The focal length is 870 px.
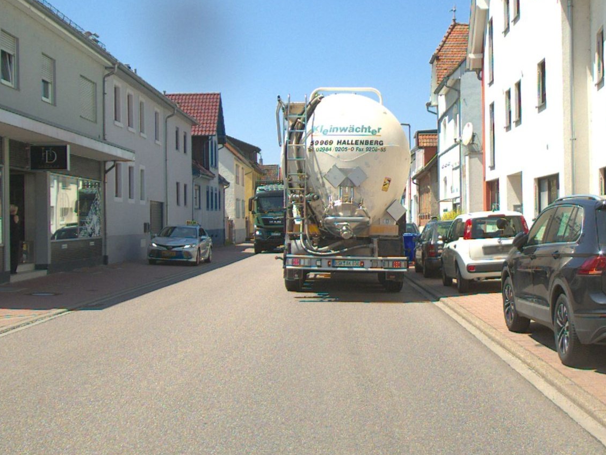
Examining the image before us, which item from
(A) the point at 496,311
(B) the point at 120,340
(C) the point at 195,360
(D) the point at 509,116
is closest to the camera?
(C) the point at 195,360

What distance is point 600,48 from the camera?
19.1 m

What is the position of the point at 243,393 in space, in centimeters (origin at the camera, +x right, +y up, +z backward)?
(-51, -135, -749)

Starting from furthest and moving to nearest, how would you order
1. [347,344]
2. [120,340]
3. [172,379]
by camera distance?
[120,340] > [347,344] > [172,379]

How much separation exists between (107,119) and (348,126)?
16730mm

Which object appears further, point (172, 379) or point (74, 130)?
point (74, 130)

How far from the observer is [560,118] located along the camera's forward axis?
20510 mm

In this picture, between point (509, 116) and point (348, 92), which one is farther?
point (509, 116)

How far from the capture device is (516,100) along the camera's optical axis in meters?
26.1

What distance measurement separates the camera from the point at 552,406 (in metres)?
6.92

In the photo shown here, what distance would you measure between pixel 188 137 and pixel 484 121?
2063cm

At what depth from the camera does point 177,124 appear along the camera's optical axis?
44.8m

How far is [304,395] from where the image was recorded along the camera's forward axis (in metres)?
7.53

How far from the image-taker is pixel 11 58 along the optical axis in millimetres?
22195

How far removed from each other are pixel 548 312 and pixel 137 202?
2774 centimetres

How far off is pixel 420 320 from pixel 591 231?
197 inches

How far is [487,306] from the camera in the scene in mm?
14299

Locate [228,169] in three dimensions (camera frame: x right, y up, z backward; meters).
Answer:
(-6.12, 4.55, -71.42)

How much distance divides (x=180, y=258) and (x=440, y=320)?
1997cm

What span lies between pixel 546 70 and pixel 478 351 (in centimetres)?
1360

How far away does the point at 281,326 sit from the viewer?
478 inches

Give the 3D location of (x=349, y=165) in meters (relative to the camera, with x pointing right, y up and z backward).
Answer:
(0.85, 1.08, -15.76)
